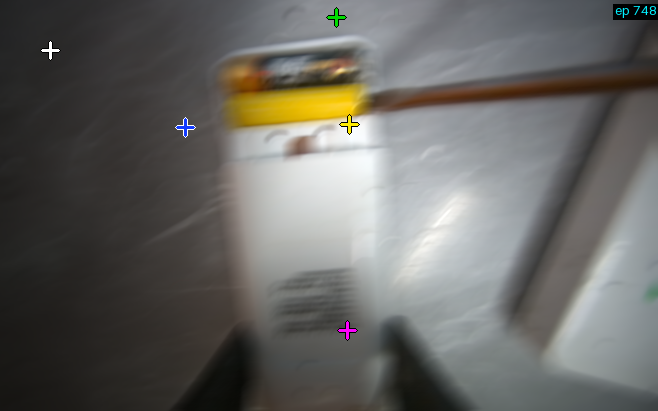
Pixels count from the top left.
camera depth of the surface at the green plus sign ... 0.080 m.
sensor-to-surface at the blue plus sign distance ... 0.092 m.
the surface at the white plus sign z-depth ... 0.090 m.
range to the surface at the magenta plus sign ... 0.079 m.
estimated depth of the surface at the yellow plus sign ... 0.074 m.
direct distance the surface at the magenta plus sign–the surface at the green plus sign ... 0.102 m.
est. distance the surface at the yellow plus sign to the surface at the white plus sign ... 0.121 m.
